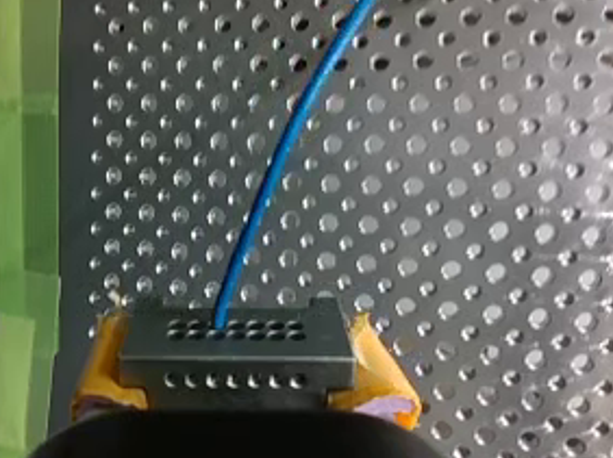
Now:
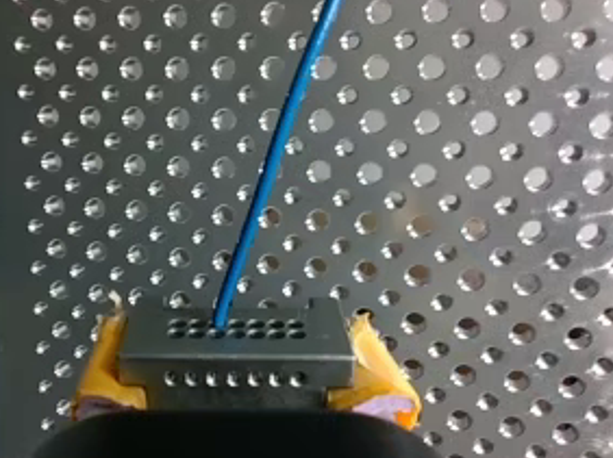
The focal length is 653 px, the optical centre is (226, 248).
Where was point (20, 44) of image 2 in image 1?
[92, 263]
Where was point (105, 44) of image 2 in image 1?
[158, 269]
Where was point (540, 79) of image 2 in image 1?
[485, 323]
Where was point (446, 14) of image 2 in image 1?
[415, 270]
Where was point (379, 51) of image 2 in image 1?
[365, 292]
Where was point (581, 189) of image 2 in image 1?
[519, 407]
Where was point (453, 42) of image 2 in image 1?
[420, 291]
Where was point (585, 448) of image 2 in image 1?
out of view
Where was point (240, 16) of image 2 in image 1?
[262, 258]
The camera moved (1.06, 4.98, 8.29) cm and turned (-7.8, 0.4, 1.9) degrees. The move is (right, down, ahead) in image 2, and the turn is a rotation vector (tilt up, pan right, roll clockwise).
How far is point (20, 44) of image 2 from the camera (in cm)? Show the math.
Same point in image 1: (92, 263)
Lens distortion: small
With the camera's turn undone = (92, 263) rotated by (7.8, -0.4, -1.9) degrees = (86, 178)
Parallax in y = 178 - 44 = 134 px
Pixels from centre = 178 - 248 = -70 px
Depth = (focal length * move down - pixels from centre * move ahead) / parallax = (653 * 4.98 - (-70) * 8.29) / 134 = (3251.94 - (-580.3)) / 134 = 3832.24 / 134 = 28.6 cm
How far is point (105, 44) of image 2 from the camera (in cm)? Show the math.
Same point in image 1: (158, 269)
Lens distortion: small
With the camera's turn undone = (158, 269) rotated by (7.8, -0.4, -1.9) degrees = (152, 182)
Parallax in y = 182 - 44 = 138 px
Pixels from centre = 182 - 248 = -66 px
Depth = (focal length * move down - pixels from centre * move ahead) / parallax = (653 * 4.98 - (-66) * 8.29) / 138 = (3251.94 - (-547.14)) / 138 = 3799.08 / 138 = 27.5 cm
